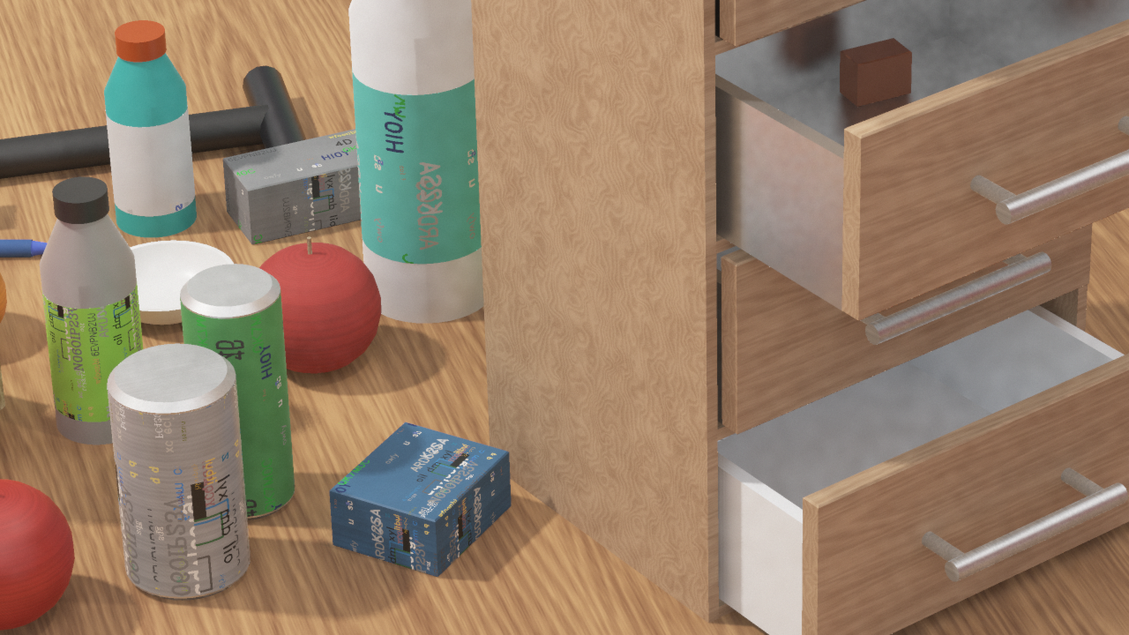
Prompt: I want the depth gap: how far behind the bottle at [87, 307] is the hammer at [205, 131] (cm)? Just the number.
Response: 32

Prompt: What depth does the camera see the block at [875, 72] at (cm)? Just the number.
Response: 201

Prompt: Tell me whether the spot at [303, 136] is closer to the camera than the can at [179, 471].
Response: No.

